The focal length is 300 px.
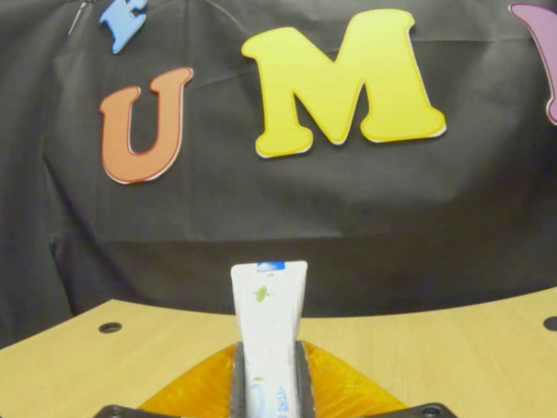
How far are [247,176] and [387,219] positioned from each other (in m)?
0.281

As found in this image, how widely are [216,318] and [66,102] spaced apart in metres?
0.970

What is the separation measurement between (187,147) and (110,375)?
21.32 inches

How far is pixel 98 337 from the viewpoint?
455mm

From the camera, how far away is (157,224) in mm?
633

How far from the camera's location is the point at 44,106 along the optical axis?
2.547ft

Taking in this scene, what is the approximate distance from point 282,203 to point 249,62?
0.364 meters

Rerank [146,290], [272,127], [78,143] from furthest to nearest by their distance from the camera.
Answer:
[78,143] > [146,290] > [272,127]

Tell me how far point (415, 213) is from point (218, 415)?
0.476 metres

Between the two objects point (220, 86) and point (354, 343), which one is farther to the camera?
point (220, 86)

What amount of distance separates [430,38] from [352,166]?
1.107 ft

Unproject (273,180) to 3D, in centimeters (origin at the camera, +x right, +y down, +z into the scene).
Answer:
(-0.9, -6.0, 56.0)

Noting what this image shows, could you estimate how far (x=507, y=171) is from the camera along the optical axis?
389mm

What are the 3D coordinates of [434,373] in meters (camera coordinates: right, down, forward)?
(0.204, 0.244, 0.290)

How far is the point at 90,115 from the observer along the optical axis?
0.759 meters

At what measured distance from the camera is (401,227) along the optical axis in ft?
1.566

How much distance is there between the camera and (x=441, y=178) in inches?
17.52

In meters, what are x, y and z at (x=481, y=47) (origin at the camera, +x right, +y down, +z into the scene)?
(0.380, -0.341, 0.368)

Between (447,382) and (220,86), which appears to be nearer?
(447,382)

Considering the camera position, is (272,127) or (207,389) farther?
(272,127)

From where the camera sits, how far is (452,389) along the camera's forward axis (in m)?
0.245

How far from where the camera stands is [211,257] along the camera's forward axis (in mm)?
584

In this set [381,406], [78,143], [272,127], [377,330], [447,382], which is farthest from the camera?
[78,143]
